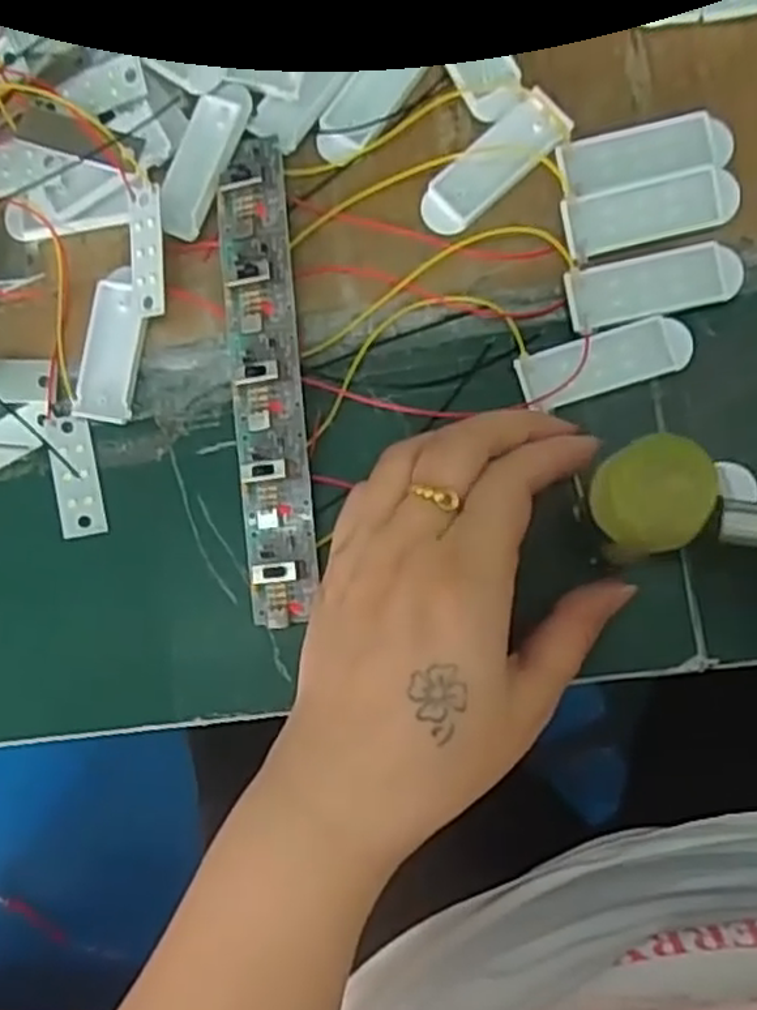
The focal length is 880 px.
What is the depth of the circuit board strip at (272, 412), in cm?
31.1
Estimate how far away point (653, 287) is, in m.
0.295
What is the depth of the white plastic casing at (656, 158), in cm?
30.0
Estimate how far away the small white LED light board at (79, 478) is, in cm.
32.6
